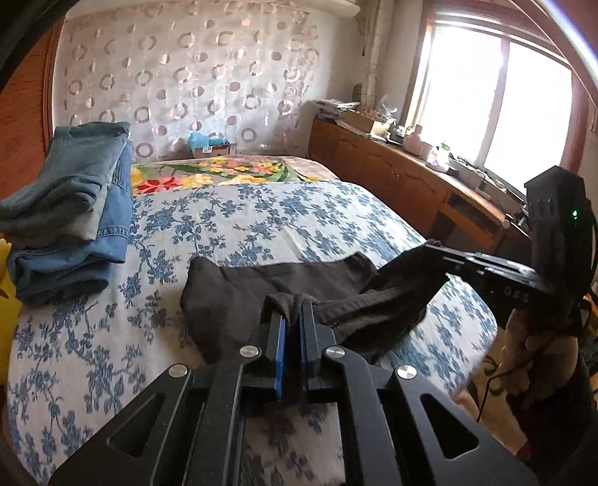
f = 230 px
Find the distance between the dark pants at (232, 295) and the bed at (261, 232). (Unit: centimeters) 14.4
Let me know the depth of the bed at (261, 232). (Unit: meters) 0.319
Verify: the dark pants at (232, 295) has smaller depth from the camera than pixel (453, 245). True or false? True.
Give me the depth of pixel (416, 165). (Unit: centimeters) 119.4
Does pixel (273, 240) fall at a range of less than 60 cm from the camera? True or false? True.
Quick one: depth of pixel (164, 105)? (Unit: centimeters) 130.1
